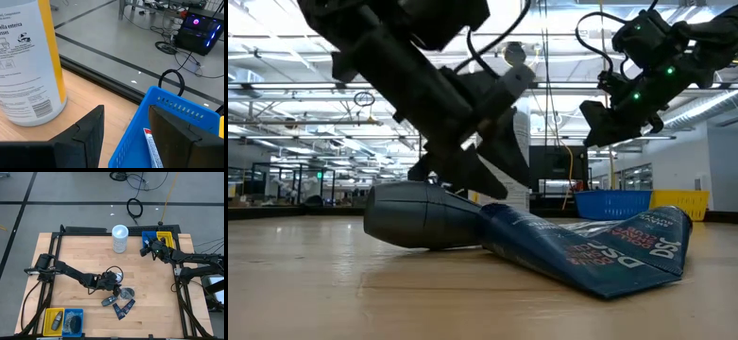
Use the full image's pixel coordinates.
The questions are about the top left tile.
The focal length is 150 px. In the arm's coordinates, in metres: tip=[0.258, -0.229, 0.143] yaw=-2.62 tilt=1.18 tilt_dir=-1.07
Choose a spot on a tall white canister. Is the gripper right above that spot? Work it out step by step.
Tall white canister: pixel (13, 61)
Spot straight below the gripper: (116, 160)
Error right in the picture ≈ -0.112 m
Error up in the picture ≈ 0.061 m
Picture right, in the arm's axes = (cos(yaw), sin(yaw)) = (cos(-2.62), sin(-2.62)) = (-0.867, -0.498)
Picture up, in the arm's axes = (-sin(yaw), cos(yaw)) = (0.498, -0.867)
Move = error right · picture right + error up · picture up = -0.112 · (-0.867, -0.498) + 0.061 · (0.498, -0.867) = (0.127, 0.003) m
Target = tip + move = (0.258, -0.229) + (0.127, 0.003) = (0.385, -0.226) m
Distance to move = √(0.127² + 0.003²) = 0.127 m
Lined up (within 0.02 m)? 0.127 ≥ 0.02, so no
